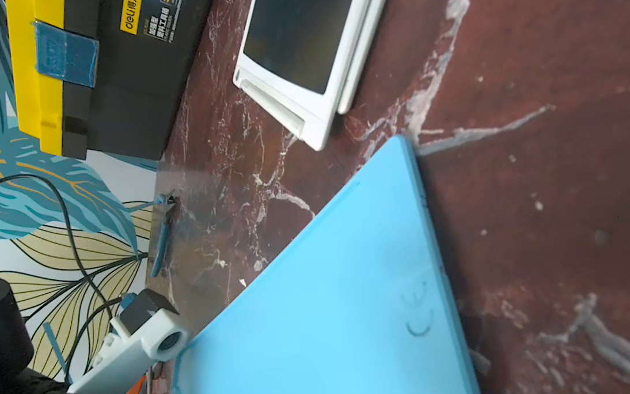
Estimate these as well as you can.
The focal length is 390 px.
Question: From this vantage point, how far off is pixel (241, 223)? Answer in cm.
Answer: It's roughly 29.0cm from the lens.

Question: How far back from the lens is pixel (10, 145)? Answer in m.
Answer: Maybe 0.649m.

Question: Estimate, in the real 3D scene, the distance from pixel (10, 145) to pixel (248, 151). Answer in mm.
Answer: It comes to 561mm.

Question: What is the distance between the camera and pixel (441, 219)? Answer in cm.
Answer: 12.6cm from the camera.

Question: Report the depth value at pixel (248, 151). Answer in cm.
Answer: I'd say 29.8cm.

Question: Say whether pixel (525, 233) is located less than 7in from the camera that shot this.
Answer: Yes

